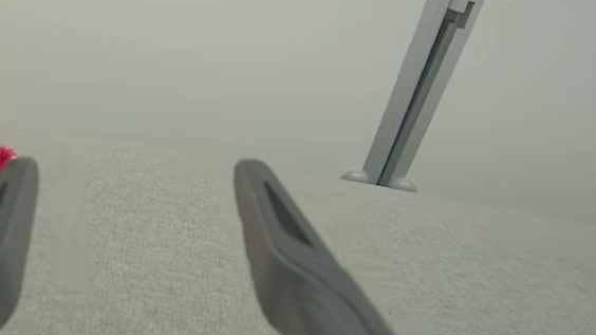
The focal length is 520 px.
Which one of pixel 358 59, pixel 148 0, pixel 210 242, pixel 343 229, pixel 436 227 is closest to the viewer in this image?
pixel 210 242

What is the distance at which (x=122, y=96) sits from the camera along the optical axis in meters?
0.704

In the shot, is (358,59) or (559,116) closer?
(358,59)

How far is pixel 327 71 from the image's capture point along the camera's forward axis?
729mm

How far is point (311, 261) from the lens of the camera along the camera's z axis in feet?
0.270

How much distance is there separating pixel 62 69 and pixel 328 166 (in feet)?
1.349

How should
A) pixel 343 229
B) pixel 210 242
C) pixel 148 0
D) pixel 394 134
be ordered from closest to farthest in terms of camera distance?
pixel 210 242 → pixel 343 229 → pixel 148 0 → pixel 394 134

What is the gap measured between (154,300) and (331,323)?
221mm

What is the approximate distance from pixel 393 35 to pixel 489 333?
0.466 metres

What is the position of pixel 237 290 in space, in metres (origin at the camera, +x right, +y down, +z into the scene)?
(-0.035, 0.071, 0.302)

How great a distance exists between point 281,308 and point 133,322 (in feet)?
0.652

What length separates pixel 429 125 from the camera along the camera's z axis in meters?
0.796

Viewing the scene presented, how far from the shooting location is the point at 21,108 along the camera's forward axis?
688 mm

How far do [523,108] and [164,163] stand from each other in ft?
1.820

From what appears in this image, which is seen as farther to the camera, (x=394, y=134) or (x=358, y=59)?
(x=394, y=134)

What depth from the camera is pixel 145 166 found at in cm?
41.1

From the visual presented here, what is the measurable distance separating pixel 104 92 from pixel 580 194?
0.706 meters

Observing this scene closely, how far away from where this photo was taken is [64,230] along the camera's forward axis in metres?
0.300

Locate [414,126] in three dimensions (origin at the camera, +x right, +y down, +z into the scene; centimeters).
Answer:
(15.8, -5.9, 79.5)

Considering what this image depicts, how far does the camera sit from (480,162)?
832 mm

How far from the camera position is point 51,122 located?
0.702 m

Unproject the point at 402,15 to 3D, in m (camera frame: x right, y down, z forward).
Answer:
(0.129, -0.195, 0.709)
